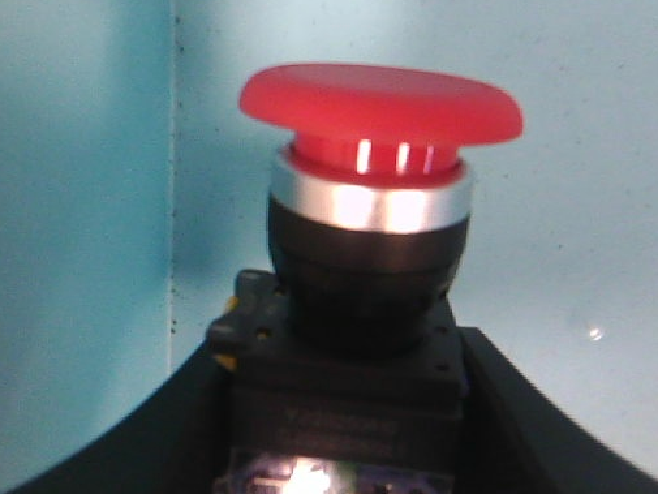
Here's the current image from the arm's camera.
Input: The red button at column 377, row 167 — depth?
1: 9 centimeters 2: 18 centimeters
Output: 1
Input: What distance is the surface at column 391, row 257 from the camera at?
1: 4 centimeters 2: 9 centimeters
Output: 2
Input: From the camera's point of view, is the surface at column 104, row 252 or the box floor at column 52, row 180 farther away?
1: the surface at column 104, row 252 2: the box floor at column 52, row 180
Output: 1
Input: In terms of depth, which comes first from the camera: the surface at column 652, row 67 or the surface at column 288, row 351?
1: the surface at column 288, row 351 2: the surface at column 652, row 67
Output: 1
